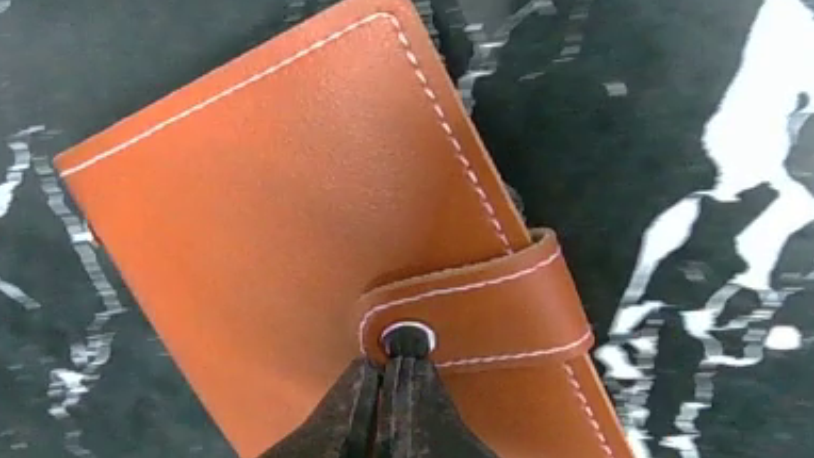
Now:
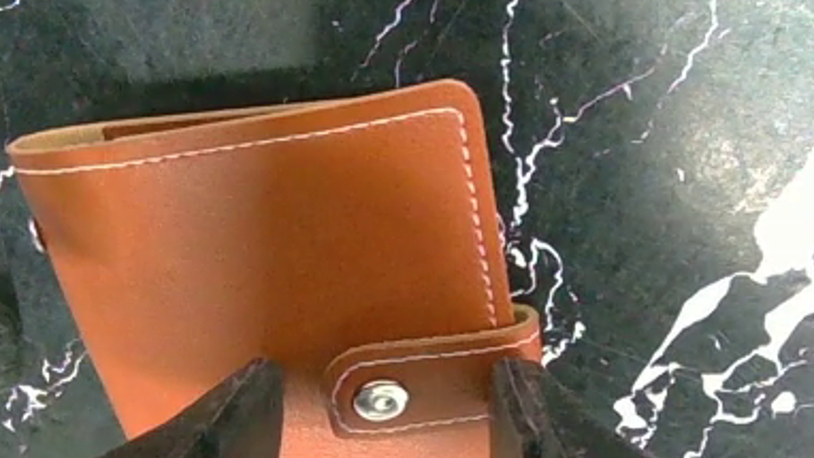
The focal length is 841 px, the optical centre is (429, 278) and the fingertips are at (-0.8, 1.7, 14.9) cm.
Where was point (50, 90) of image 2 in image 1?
[42, 83]
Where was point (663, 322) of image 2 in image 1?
[629, 256]
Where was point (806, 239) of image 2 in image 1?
[768, 146]
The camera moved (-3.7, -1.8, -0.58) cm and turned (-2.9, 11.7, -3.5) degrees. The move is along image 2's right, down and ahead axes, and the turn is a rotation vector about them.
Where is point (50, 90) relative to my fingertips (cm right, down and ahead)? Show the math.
In image 1: (42, 83)
Lens distortion: small
With the camera's turn undone = (42, 83) rotated by (2.9, -11.7, 3.5) degrees = (-183, -23)
Shift in x = -183 - 50 = -233 px
Pixels from centre = -183 - 429 = -612 px
Depth = (focal length · move right - pixels from centre · move ahead) / shift = (841 · (-3.7) - (-612) · (-0.58)) / (-233) = (-3111.7 - 354.96) / (-233) = -3466.66 / (-233) = 14.9 cm
Right of the camera = (x - centre x) · depth / focal length = (50 - 429) · 14.9 / 841 = -6.7 cm
Down from the camera = (y - centre y) · depth / focal length = (90 - 278) · 14.9 / 841 = -3.3 cm
Offset = (right, down, depth) - fingertips = (-6.7, -3.3, 14.9) - (-0.8, 1.7, 14.9) = (-5.9, -5.0, 0.0) cm
Would closing now pinch that exact spot? no
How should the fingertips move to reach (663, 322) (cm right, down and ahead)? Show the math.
In image 1: (629, 256)
Lens distortion: small
With the camera's turn undone = (629, 256) rotated by (2.9, -11.7, 3.5) degrees = (456, 221)
Shift in x = 456 - 663 = -207 px
Pixels from centre = 456 - 429 = 27 px
Depth = (focal length · move right - pixels from centre · move ahead) / shift = (841 · (-3.7) - 27 · (-0.58)) / (-207) = (-3111.7 - (-15.66)) / (-207) = -3096.04 / (-207) = 15.0 cm
Right of the camera = (x - centre x) · depth / focal length = (663 - 429) · 15.0 / 841 = 4.2 cm
Down from the camera = (y - centre y) · depth / focal length = (322 - 278) · 15.0 / 841 = 0.8 cm
Offset = (right, down, depth) - fingertips = (4.2, 0.8, 15.0) - (-0.8, 1.7, 14.9) = (5.0, -0.9, 0.1) cm
Would closing now pinch that exact spot? maybe
